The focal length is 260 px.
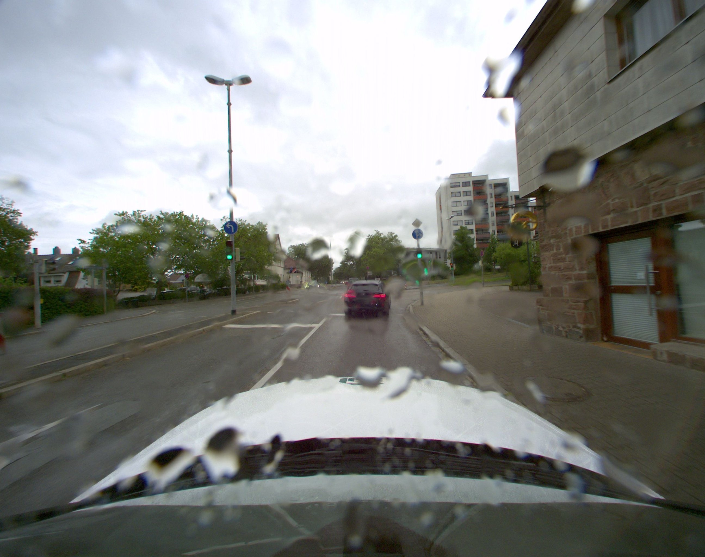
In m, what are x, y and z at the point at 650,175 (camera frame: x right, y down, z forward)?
(4.35, -1.49, 3.91)

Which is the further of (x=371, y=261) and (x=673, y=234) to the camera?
(x=371, y=261)

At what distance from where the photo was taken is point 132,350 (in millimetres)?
5564

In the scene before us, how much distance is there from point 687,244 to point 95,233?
1870 inches

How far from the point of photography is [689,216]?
3667mm

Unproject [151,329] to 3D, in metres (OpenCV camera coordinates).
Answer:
(-6.77, 1.71, 8.67)

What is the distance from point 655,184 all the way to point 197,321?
11615 mm

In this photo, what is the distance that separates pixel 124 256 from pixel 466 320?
125ft

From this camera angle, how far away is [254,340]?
671cm

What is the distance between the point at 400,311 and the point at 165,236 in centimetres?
3296

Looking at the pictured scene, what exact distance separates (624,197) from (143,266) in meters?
38.5

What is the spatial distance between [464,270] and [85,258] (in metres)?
64.5

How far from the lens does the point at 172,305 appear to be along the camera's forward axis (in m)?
32.7

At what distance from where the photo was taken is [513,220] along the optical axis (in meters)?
5.98

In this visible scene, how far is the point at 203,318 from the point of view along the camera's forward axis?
1132 cm

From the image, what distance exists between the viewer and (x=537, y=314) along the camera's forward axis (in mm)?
6248

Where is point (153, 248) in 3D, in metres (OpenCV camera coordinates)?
(-26.35, -3.62, 34.04)

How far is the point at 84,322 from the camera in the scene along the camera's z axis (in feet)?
14.2

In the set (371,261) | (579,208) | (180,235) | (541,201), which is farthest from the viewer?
(371,261)

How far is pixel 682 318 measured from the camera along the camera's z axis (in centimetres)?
390

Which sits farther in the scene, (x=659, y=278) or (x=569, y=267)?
(x=569, y=267)

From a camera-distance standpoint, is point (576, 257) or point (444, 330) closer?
point (576, 257)

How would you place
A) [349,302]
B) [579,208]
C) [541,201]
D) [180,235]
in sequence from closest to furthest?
[579,208], [541,201], [349,302], [180,235]
